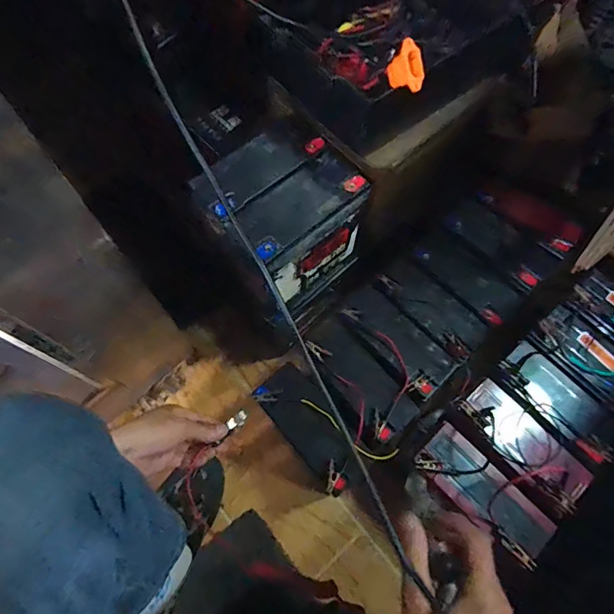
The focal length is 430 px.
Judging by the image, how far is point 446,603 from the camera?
324mm

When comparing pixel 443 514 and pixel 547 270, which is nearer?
pixel 443 514

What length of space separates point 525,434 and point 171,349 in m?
0.581

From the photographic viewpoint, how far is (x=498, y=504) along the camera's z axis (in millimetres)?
533

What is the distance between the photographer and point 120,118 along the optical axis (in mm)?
608

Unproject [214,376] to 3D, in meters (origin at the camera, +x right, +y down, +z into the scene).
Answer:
(-0.169, 0.126, 0.786)

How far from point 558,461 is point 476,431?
104 millimetres

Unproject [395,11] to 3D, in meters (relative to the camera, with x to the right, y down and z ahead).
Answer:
(0.126, -0.420, 0.612)

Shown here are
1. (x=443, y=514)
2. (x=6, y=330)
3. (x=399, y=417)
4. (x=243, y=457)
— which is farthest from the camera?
(x=243, y=457)

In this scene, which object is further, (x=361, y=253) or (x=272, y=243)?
(x=361, y=253)

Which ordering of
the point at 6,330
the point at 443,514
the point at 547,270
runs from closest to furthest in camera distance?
the point at 443,514 → the point at 6,330 → the point at 547,270

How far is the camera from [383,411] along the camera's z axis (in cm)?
59.0

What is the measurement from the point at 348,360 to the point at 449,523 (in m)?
0.294

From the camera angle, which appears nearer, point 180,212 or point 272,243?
point 272,243

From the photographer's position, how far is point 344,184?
1.709ft

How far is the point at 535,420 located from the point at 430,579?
1.013 feet

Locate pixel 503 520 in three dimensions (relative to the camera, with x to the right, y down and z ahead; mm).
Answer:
(240, 261, 526)

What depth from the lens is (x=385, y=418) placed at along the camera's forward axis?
1.920ft

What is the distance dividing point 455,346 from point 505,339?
7.7 centimetres

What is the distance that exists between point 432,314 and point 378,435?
0.642 feet

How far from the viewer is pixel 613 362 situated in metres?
0.609

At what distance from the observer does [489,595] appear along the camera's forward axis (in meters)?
0.323

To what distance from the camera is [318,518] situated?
0.686 meters
